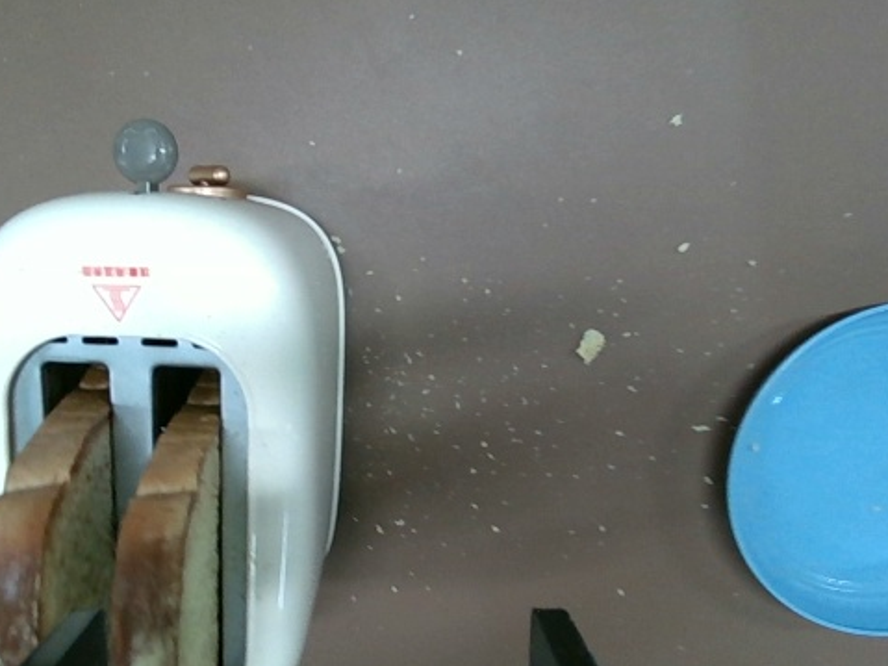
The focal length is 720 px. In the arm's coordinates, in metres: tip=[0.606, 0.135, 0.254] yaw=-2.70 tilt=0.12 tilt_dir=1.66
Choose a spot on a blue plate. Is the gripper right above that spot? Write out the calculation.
Blue plate: pixel (838, 483)
Spot straight below the gripper: (366, 370)
Gap right in the image ≈ 0.276 m
Gap up in the image ≈ -0.070 m
Image right, in the arm's axes = (cos(yaw), sin(yaw)) = (cos(-2.70), sin(-2.70)) = (-0.904, -0.427)
Image up, in the arm's axes = (-sin(yaw), cos(yaw)) = (0.427, -0.904)
Move = gap right × image right + gap up × image up = 0.276 × (-0.904, -0.427) + (-0.070) × (0.427, -0.904) = (-0.279, -0.055) m
Goal = tip + move = (0.606, 0.135) + (-0.279, -0.055) = (0.327, 0.080) m
Length of the move = √((-0.279)² + (-0.055)²) = 0.284 m
Lined up (within 0.02 m)? 0.284 ≥ 0.02, so no
